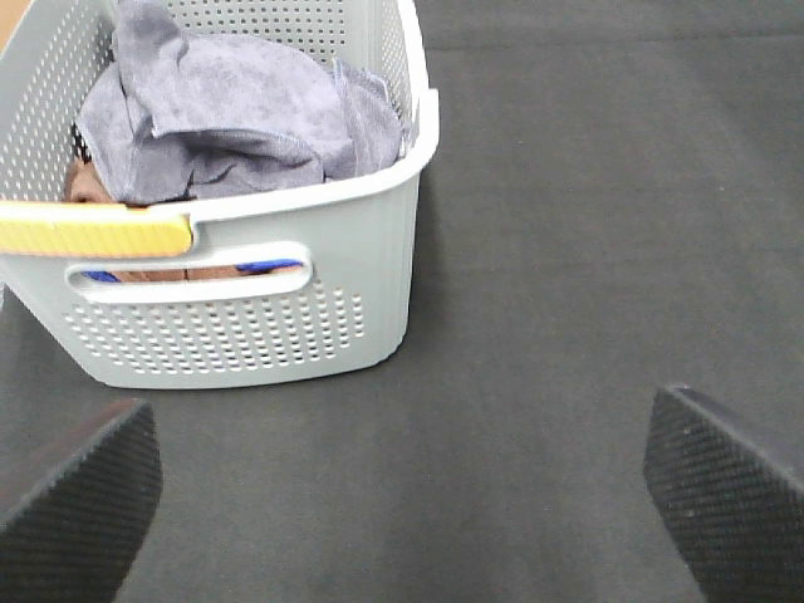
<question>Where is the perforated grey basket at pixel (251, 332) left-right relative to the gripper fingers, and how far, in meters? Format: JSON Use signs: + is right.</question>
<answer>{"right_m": -0.085}</answer>
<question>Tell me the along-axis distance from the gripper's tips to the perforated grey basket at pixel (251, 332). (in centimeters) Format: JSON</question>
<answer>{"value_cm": 23.4}</answer>
